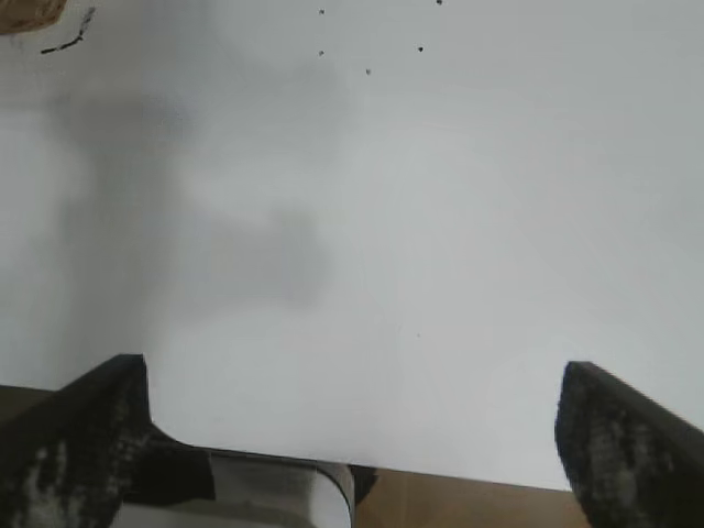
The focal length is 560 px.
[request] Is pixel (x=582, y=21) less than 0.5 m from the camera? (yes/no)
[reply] Yes
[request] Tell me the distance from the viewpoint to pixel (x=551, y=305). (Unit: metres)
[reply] 0.352 m
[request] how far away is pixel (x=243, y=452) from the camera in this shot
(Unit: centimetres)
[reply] 35.3 cm
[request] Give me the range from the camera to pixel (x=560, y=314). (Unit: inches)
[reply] 13.8 in
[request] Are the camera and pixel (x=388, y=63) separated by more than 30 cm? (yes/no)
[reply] Yes
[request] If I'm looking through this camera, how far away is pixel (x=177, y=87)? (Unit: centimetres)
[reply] 38.6 cm
